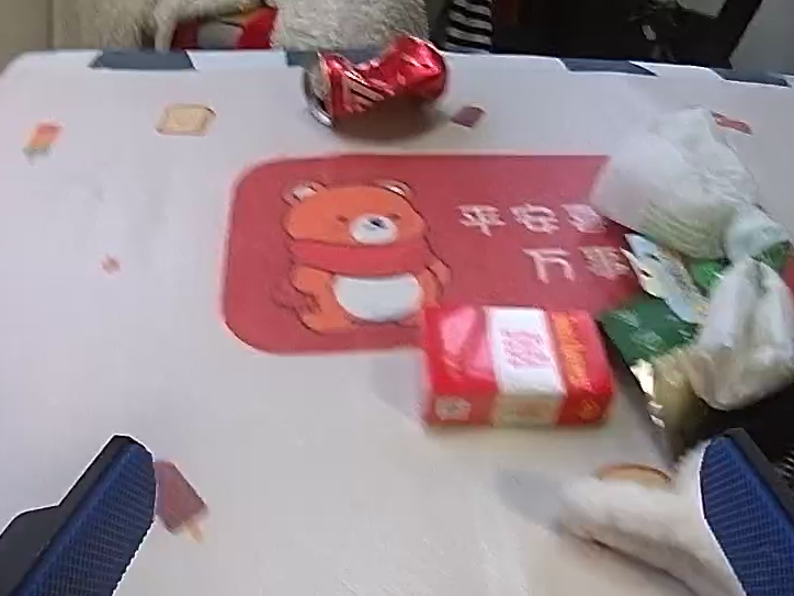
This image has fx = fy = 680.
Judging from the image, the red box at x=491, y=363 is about 8.8 cm long.
